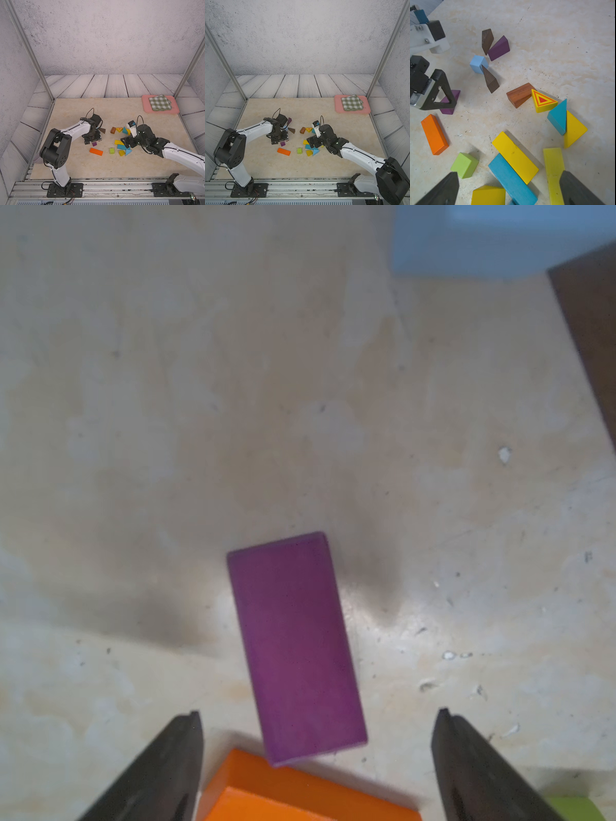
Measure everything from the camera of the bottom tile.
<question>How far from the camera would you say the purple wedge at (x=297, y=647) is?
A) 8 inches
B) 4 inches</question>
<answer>B</answer>
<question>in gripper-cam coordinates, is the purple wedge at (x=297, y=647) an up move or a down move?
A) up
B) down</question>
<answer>A</answer>
